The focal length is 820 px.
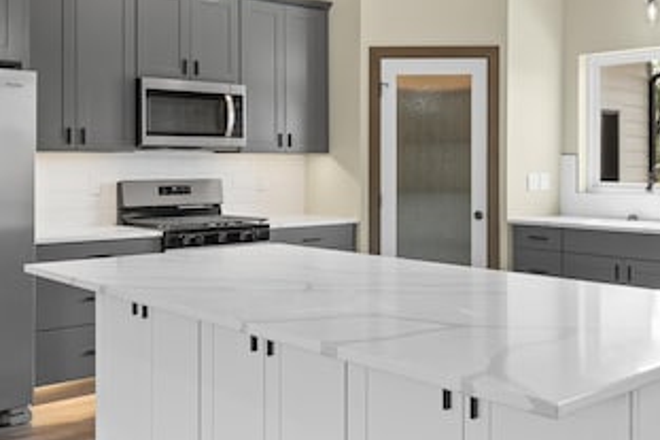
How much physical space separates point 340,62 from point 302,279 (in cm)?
332

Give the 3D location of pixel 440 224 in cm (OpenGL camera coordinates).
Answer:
(77, -2, -565)

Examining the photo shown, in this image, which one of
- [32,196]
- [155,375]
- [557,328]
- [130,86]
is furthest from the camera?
[130,86]

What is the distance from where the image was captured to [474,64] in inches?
217

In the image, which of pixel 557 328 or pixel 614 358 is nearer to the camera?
pixel 614 358

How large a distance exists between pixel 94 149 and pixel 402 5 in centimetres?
229

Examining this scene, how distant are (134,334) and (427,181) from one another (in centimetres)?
298

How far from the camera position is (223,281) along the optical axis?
2.65 m

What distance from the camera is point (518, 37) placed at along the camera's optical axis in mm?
5512

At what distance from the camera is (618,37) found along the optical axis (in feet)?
18.3

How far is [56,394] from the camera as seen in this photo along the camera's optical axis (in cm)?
462

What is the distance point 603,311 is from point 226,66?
12.2 feet

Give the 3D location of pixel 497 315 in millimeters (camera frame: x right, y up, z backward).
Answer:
(423, -238, -2070)

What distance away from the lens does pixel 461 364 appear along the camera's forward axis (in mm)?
1577

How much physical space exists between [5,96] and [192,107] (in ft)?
4.56

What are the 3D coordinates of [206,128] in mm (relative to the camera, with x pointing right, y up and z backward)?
(-783, 586, -5221)

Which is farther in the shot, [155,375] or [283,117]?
[283,117]

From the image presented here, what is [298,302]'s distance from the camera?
2.28 m

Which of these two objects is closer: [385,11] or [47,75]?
[47,75]

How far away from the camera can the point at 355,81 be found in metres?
5.64

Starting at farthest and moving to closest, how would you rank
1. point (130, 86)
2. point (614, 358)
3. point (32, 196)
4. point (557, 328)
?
point (130, 86) → point (32, 196) → point (557, 328) → point (614, 358)

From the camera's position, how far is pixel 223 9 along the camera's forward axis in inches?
208

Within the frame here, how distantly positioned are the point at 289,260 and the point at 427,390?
4.23 feet
